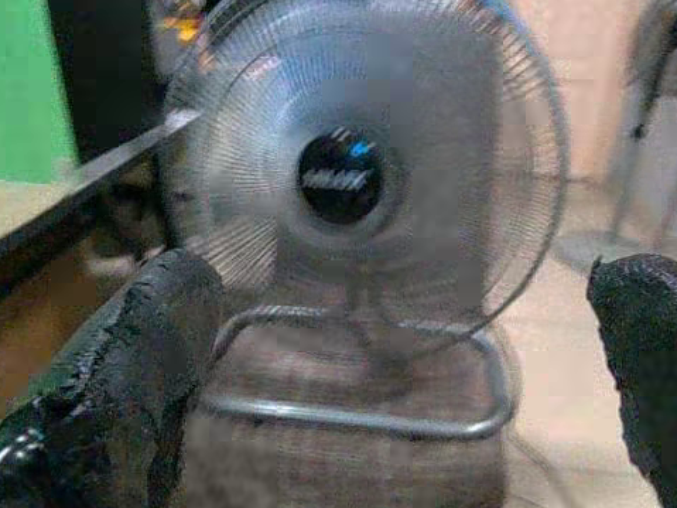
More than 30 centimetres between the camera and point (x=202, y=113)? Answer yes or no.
yes
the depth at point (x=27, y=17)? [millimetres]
approx. 526 millimetres
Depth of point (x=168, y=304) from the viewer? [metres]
approx. 0.084 metres
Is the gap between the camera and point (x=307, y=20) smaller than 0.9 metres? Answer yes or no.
yes
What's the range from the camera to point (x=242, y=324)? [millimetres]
approx. 777 millimetres
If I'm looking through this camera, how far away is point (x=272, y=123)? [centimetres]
approx. 53.5 centimetres
